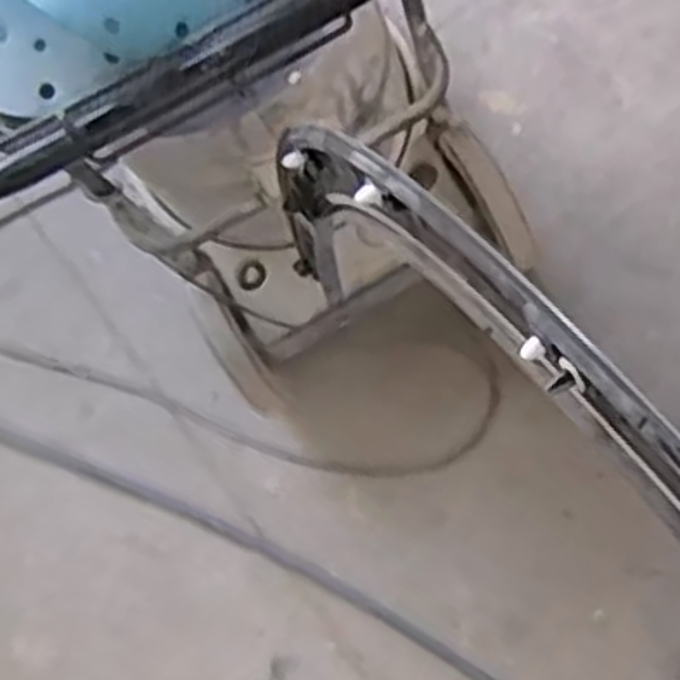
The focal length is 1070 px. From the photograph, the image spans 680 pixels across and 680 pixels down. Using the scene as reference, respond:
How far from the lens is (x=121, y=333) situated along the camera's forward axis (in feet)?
4.888

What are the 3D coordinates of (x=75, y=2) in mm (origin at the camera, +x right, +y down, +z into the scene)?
(-146, -190, 654)

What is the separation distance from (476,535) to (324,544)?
196mm

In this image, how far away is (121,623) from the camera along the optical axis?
1.326 metres

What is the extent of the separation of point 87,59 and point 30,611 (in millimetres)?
934

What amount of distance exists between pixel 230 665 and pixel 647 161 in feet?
2.728

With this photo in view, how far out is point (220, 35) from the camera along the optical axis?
679 millimetres

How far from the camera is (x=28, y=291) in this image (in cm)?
151.3

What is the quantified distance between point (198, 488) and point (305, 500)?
142 millimetres

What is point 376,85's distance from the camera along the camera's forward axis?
1.159 m

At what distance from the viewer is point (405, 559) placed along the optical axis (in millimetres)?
1319

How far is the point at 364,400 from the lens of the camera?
4.541 ft

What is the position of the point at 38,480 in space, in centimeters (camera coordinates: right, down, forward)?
(-38.7, 18.7, 147.8)

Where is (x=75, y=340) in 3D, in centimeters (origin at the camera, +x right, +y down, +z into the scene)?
(-34.4, 0.3, 150.3)

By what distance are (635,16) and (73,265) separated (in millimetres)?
830

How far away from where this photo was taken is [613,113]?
1.394m

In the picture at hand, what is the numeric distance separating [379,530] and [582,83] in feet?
2.157

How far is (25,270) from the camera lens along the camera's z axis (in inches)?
59.62
